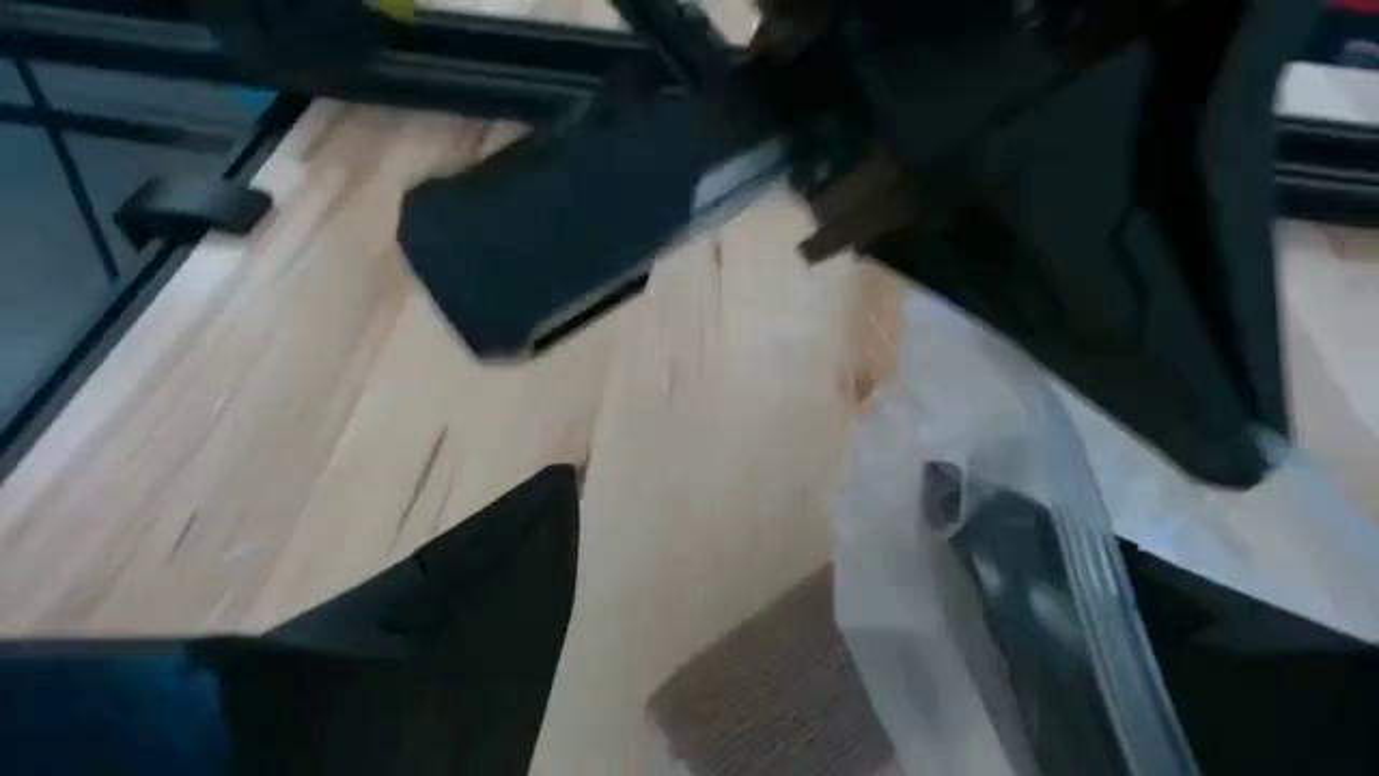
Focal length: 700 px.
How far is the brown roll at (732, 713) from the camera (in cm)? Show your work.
Actual size ≈ 5.8 cm
Endpoints: (658, 739), (855, 671)
Size in the image = √((855 − 658)² + (739 − 671)²) = 208 px
Depth = focal length × actual size / size in the image = 700 × 5.8 / 208 = 19.5 cm
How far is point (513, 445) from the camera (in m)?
0.232
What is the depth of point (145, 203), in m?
0.281
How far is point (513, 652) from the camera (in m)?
0.075
